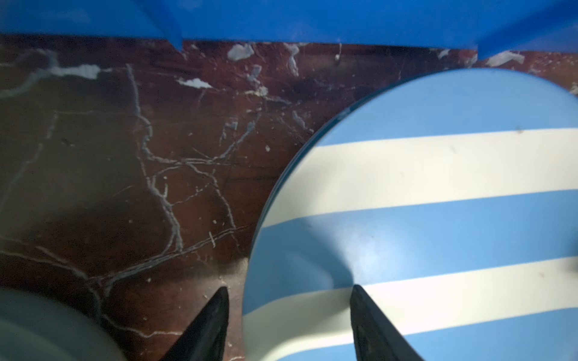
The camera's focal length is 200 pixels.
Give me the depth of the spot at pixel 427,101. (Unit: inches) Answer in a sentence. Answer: By my estimate, the spot at pixel 427,101 is 3.1 inches from the camera.
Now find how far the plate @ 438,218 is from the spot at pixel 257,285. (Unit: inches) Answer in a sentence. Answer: Between the spot at pixel 257,285 and the plate @ 438,218, the distance is 3.4 inches.
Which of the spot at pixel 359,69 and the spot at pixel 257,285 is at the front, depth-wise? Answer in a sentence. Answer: Between the spot at pixel 359,69 and the spot at pixel 257,285, the lens is nearest to the spot at pixel 257,285.
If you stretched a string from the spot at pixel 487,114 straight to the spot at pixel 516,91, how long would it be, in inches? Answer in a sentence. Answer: The distance of the spot at pixel 487,114 from the spot at pixel 516,91 is about 0.5 inches.
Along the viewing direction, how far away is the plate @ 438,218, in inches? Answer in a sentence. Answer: Seen from the camera, the plate @ 438,218 lies at a depth of 3.7 inches.
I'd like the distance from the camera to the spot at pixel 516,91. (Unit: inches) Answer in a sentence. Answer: The camera sees the spot at pixel 516,91 at a depth of 3.3 inches.
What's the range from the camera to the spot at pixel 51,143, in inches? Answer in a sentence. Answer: From the lens, the spot at pixel 51,143 is about 3.9 inches away.
